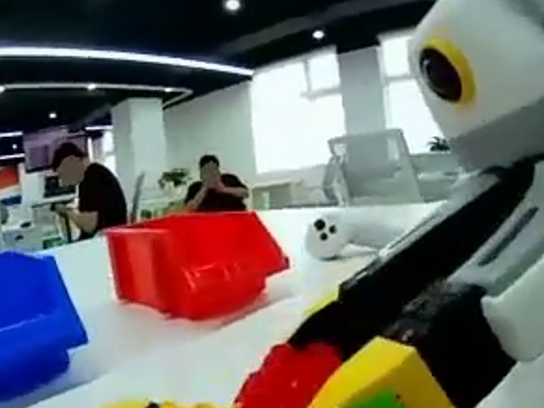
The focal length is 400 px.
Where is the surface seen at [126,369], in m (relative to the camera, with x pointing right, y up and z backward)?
(-0.097, -0.108, -0.232)

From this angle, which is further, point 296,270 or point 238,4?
point 238,4

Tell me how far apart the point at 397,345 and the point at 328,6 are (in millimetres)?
4681

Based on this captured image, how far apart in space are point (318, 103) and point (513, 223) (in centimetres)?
531.7

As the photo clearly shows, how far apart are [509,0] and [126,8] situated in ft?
13.338

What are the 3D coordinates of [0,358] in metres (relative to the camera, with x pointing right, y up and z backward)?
(-0.162, -0.088, -0.181)

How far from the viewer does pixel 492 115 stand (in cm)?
11.4

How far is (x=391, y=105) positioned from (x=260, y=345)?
482.0cm

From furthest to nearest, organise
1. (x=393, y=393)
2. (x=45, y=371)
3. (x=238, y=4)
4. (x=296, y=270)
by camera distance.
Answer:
1. (x=238, y=4)
2. (x=296, y=270)
3. (x=45, y=371)
4. (x=393, y=393)

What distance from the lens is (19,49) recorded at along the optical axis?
10.158ft

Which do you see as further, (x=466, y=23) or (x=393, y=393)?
(x=466, y=23)

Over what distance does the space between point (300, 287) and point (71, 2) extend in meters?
3.694

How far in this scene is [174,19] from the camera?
12.769 ft

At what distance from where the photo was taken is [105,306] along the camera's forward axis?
381 millimetres

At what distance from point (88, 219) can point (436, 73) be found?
94.32 inches

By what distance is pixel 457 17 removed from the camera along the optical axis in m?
0.108

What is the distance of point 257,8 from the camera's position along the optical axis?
3.970 m

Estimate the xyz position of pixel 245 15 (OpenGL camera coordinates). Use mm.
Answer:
(-301, 2131, -4118)

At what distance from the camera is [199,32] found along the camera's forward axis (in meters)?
4.352

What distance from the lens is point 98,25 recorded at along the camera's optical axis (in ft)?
11.627

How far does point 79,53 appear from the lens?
3635mm

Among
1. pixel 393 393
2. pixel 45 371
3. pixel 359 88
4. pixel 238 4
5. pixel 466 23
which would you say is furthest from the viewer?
pixel 359 88

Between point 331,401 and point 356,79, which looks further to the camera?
point 356,79
